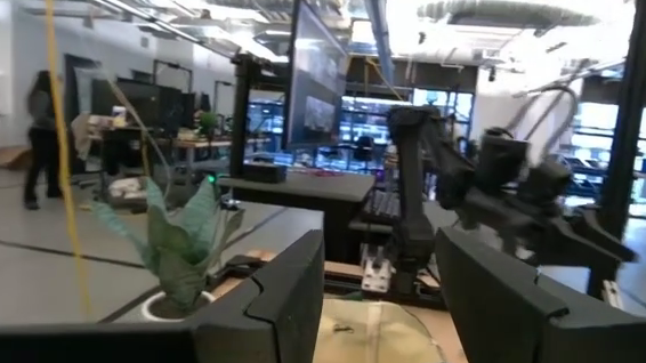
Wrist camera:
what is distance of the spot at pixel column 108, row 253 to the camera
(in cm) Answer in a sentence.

The range from the camera to the spot at pixel column 108, row 253 is 305.2 cm.

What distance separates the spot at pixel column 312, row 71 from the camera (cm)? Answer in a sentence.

The spot at pixel column 312, row 71 has a depth from the camera of 116.9 cm.

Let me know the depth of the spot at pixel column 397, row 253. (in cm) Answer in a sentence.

From where the picture was taken, the spot at pixel column 397, row 253 is about 75.3 cm away.

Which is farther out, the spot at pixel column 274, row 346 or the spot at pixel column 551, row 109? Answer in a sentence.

Between the spot at pixel column 274, row 346 and the spot at pixel column 551, row 109, the one lying at greater depth is the spot at pixel column 551, row 109.

